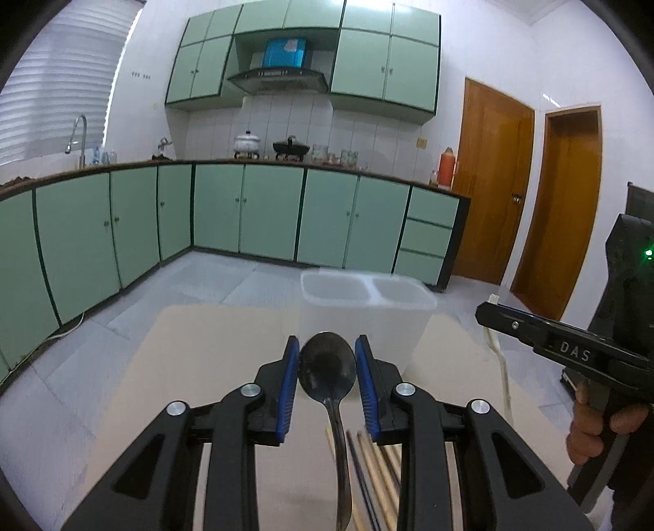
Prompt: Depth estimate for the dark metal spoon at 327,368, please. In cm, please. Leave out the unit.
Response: 11.0

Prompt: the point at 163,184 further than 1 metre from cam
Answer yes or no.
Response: Yes

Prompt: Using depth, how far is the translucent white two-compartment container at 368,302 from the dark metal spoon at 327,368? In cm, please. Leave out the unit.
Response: 13.8

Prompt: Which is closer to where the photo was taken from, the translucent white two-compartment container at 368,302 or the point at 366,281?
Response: translucent white two-compartment container at 368,302

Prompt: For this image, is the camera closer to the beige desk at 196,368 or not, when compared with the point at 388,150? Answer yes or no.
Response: Yes

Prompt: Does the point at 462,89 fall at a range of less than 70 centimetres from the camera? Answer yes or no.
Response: No

